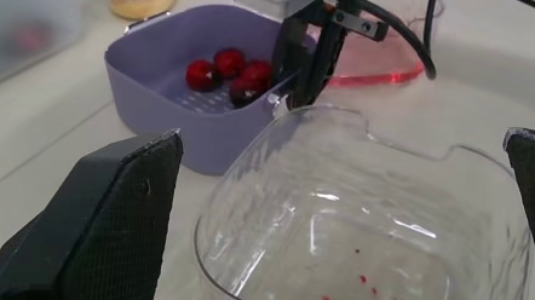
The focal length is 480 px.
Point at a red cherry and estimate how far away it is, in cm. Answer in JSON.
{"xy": [202, 78], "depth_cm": 42.5}
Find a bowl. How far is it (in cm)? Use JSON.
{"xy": [364, 260], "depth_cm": 30.0}
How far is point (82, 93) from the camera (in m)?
0.423
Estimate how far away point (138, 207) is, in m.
0.076
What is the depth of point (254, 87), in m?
0.404
